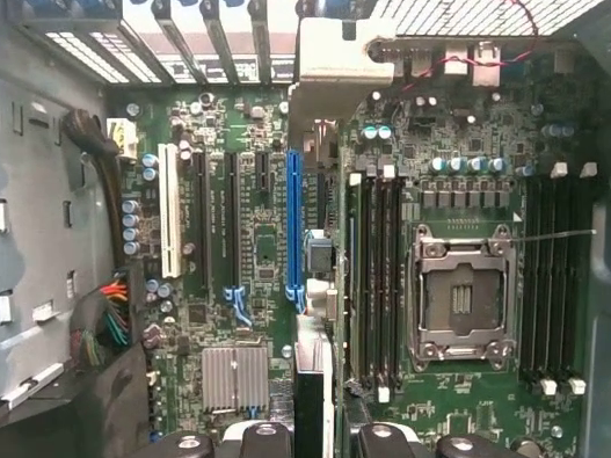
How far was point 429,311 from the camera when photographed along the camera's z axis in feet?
1.031

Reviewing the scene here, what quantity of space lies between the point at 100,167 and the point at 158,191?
3.8 cm

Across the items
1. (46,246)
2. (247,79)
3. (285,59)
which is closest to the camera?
(46,246)

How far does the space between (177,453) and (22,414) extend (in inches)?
4.99

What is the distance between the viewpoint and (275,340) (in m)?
0.312

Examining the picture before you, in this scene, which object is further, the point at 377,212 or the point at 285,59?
the point at 377,212

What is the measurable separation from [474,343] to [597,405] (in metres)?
0.095

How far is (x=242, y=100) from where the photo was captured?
0.306 m

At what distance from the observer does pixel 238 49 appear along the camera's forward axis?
0.784 feet

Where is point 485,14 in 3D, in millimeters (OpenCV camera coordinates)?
(93, -112, 244)

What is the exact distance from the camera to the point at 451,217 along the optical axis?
1.033 feet

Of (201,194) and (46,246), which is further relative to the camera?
(201,194)

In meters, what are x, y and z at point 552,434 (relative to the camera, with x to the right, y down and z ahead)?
(0.179, 0.149, 0.324)

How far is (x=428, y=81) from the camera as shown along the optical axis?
0.983 ft

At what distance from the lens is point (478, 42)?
0.280 meters

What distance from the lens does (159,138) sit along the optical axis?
303mm

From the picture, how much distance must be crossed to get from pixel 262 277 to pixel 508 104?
7.99 inches

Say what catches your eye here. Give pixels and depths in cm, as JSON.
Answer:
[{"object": "gpu", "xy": [312, 434], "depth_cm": 11.5}]
